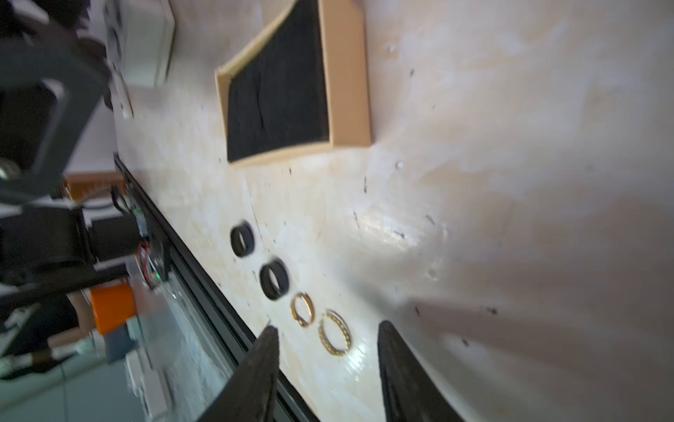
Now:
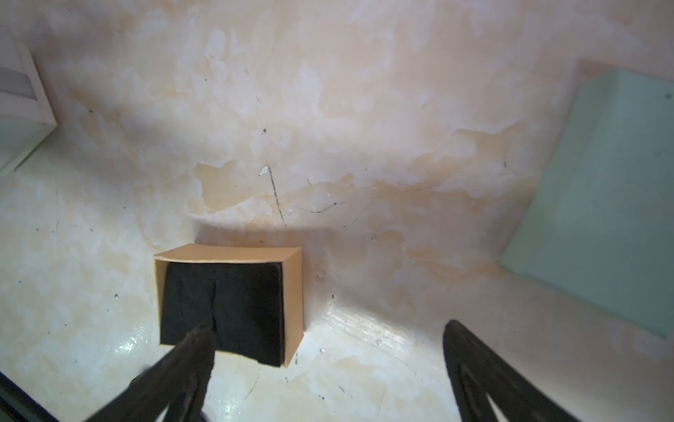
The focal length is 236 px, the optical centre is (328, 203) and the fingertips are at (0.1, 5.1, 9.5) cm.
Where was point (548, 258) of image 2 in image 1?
out of view
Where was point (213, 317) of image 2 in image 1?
[259, 113]
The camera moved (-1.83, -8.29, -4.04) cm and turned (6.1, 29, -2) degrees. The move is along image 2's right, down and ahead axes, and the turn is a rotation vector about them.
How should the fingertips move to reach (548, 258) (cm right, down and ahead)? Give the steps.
Same point in image 1: out of view, so can't triangulate
Depth by eye ≈ 9.2 cm
Right of the camera = (x - centre x) · depth / focal length = (548 - 328) · 9.2 / 236 = 8.6 cm
Down from the camera = (y - centre y) · depth / focal length = (258 - 203) · 9.2 / 236 = 2.1 cm
From the fingertips = (right, down, depth) - fingertips = (8.6, 2.1, 9.2) - (0.1, 5.1, 9.5) = (8.5, -3.0, -0.3) cm
If I closed now, would that point be between the fingertips? no
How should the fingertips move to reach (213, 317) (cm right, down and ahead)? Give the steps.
Same point in image 1: (259, 113)
Lens distortion: small
Corrected for the turn = (259, 113) rotated by (-6.1, -29, 2) degrees = (102, 110)
Disparity in y = 110 - 317 = -207 px
Pixels from centre = 110 - 203 = -93 px
Depth = (focal length · move down - pixels from centre · move ahead) / disparity = (236 · (-8.29) - (-93) · (-4.04)) / (-207) = (-1956.44 - 375.72) / (-207) = -2332.16 / (-207) = 11.3 cm
Right of the camera ≈ -5.5 cm
Down from the camera ≈ 5.1 cm
From the fingertips = (right, down, depth) - fingertips = (-5.5, 5.1, 11.3) - (0.1, 5.1, 9.5) = (-5.6, 0.0, 1.8) cm
If I closed now, would that point be between the fingertips? no
